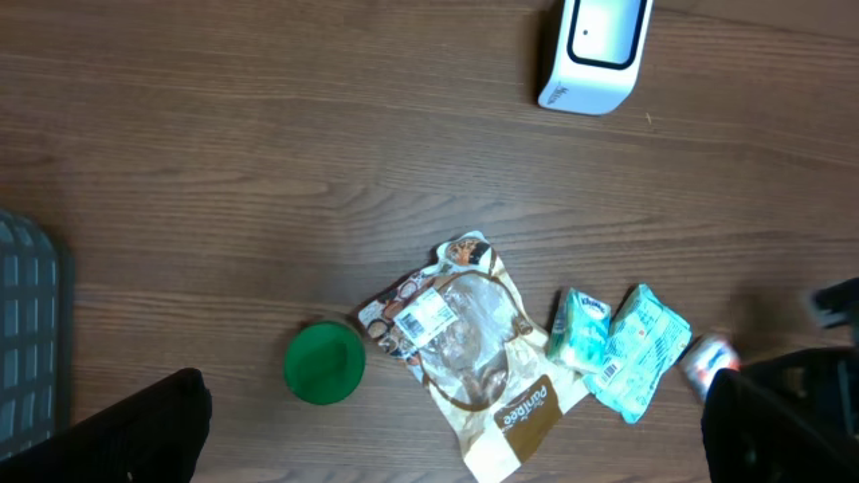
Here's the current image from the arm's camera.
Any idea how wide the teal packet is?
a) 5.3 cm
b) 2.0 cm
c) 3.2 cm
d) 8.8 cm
a
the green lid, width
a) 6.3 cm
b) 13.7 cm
a
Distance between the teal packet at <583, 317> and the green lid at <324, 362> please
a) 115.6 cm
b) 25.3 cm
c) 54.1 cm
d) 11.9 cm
b
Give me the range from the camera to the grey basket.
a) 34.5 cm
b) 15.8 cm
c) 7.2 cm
a
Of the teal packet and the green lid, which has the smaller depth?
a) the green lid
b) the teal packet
a
